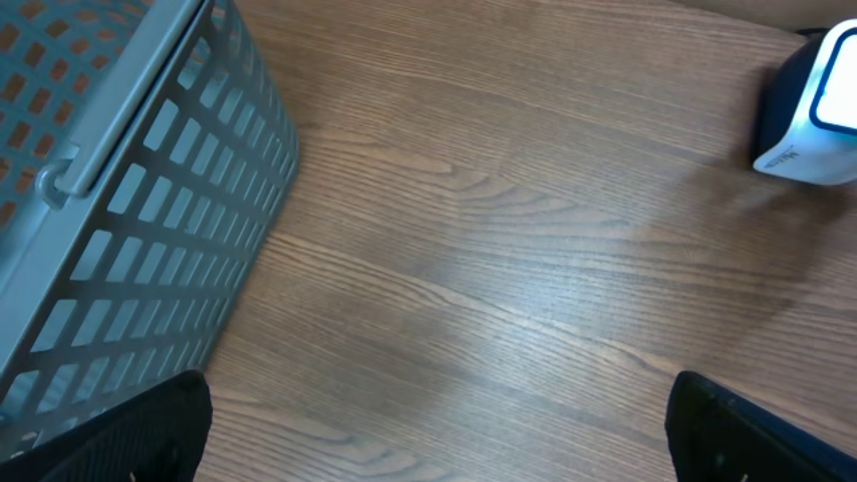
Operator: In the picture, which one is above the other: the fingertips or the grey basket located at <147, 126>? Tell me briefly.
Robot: In the picture, the grey basket located at <147, 126> is above the fingertips.
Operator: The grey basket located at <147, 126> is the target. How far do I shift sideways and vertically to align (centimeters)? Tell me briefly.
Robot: Go 13.1 cm to the left and 3.2 cm up.
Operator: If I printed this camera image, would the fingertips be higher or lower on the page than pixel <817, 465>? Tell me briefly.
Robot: In the camera image, the fingertips appear higher than pixel <817, 465>.
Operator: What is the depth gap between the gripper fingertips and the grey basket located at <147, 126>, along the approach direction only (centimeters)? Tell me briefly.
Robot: Roughly 13.4 cm.
